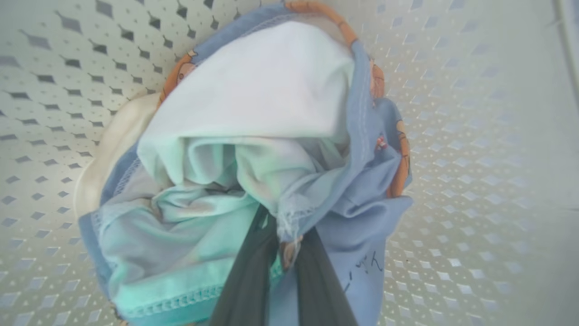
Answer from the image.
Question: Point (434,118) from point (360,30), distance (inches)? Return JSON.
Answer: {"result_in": 4.4}

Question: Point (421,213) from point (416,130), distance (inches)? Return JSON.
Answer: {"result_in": 3.4}

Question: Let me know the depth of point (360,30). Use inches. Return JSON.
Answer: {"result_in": 8.0}

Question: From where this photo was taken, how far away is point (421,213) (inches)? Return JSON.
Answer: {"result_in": 8.9}

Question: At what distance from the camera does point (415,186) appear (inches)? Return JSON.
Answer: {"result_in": 8.9}

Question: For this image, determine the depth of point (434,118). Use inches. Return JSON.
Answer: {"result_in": 8.6}

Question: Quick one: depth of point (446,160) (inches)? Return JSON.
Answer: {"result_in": 8.6}

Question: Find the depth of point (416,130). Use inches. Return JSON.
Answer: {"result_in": 8.6}

